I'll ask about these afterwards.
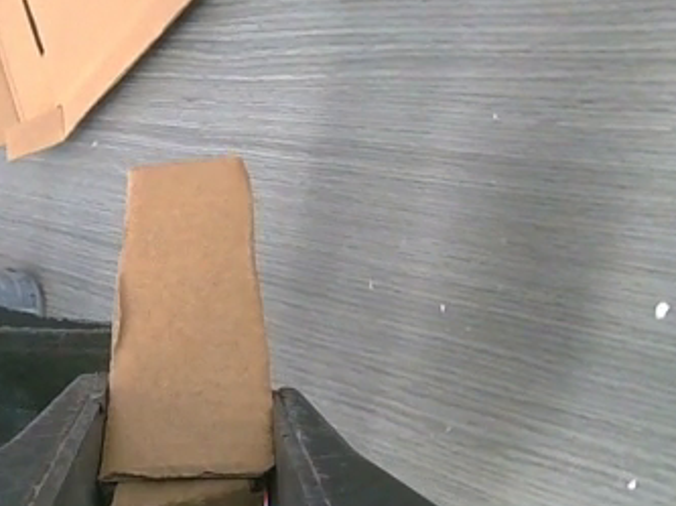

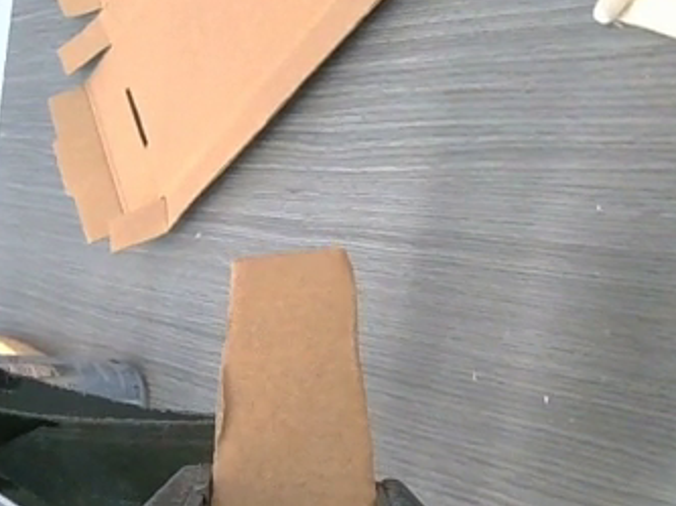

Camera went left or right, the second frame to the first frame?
Right.
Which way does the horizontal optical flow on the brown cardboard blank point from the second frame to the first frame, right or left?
Left.
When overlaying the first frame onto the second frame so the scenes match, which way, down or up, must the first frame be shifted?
Down.
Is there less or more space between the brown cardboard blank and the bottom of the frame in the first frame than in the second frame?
More.
